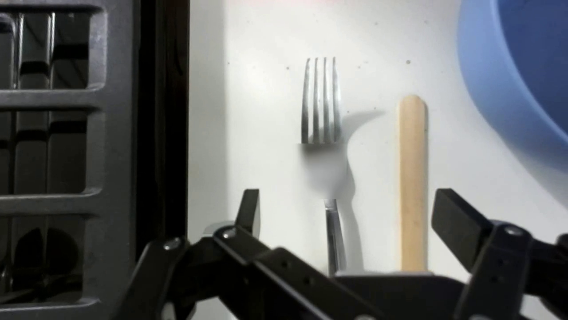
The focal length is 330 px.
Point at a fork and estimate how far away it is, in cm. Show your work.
Position in the image: (324, 154)
Edges: (306, 168), (346, 164)
Size in the image = √((346 - 306)² + (168 - 164)²) = 40 px
Actual size ≈ 2.5 cm
Distance = focal length × actual size / size in the image = 330 × 2.5 / 40 = 20.6 cm
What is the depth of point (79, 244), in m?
0.19
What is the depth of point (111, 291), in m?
0.15
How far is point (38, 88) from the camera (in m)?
0.20
